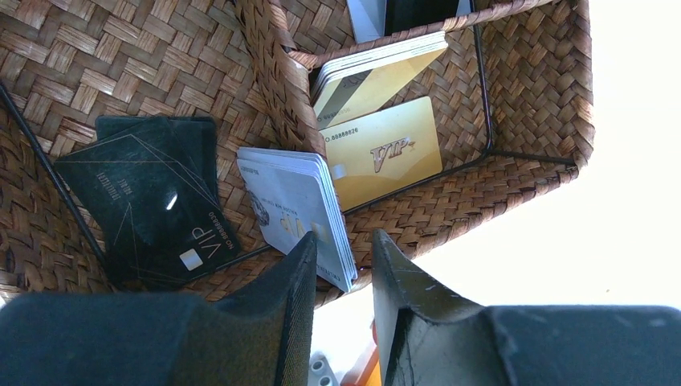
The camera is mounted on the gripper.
the dark card located at column 143, row 193 grip opening:
0.056m.
closest to lens, the dark card located at column 143, row 193 or the gold credit card located at column 381, row 146:
The dark card.
approx. length of the dark card located at column 143, row 193:
0.090m.
range to the brown woven tray:
0.165m.
